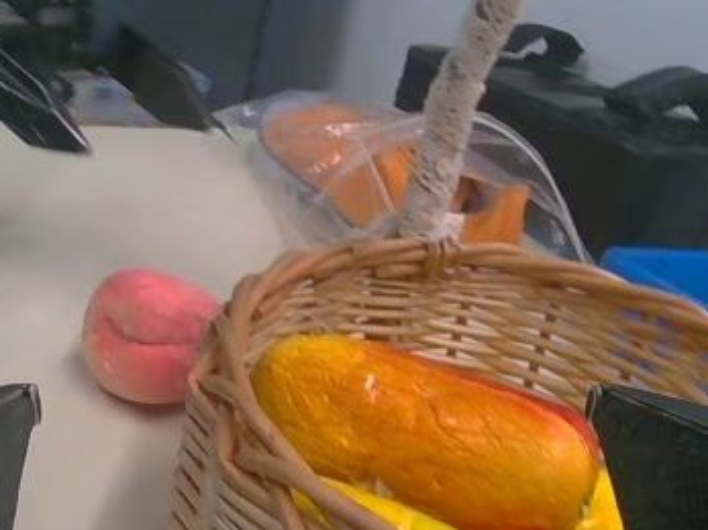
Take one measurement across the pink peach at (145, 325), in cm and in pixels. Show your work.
Real size ≈ 5.7 cm
Opposite edges: (119, 397), (164, 274)
Size in pixels = sqrt((164 - 119)^2 + (397 - 274)^2) = 131 px
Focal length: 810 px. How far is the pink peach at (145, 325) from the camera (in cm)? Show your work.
Depth = focal length * real size / size in pixels = 810 * 5.7 / 131 = 35.2 cm
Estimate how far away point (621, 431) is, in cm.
9.5
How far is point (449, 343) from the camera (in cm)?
32.5
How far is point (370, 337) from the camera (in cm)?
31.5
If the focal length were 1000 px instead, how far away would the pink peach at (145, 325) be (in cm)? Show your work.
Depth = focal length * real size / size in pixels = 1000 * 5.7 / 131 = 43.5 cm
